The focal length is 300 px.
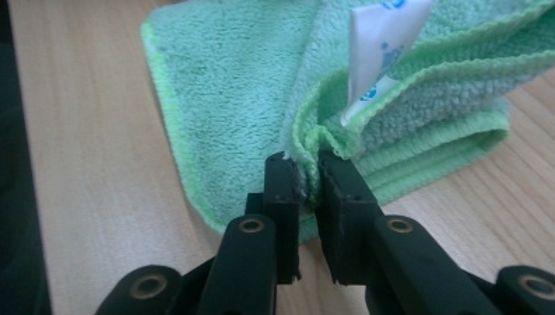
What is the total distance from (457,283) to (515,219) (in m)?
0.080

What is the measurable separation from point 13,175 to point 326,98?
6.58 inches

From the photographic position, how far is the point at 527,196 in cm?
11.1

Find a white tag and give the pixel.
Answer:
[382, 51]

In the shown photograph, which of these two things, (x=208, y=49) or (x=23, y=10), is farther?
(x=23, y=10)

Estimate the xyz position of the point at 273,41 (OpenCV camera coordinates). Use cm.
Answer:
(-0.2, -5.4, 14.1)

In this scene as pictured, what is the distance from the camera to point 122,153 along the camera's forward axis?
141mm

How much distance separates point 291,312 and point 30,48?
8.15 inches

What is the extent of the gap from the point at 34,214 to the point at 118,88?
0.074m

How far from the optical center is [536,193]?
0.111 metres

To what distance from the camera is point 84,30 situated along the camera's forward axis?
18.2cm

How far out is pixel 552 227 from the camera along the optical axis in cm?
10.6

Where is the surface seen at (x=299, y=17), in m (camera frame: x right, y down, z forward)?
(0.011, -0.068, 0.148)

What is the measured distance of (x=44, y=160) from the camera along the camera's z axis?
0.144 m

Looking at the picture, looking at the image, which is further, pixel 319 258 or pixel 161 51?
pixel 161 51

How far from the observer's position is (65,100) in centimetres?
15.9

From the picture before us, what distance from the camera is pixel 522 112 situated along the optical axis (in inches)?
4.96
